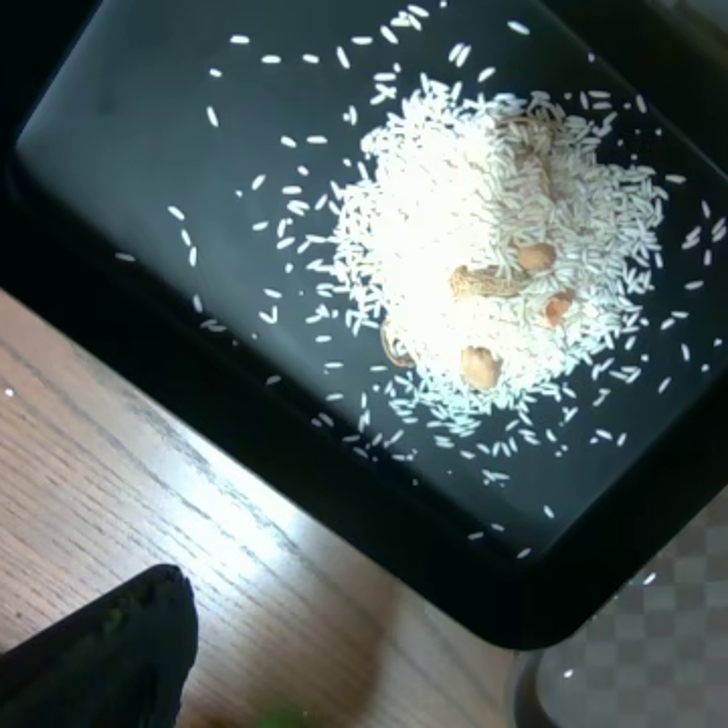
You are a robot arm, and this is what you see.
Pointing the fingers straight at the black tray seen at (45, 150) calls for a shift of 15 centimeters to the left and 4 centimeters up.
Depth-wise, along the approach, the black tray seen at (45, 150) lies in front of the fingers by 17 centimeters.
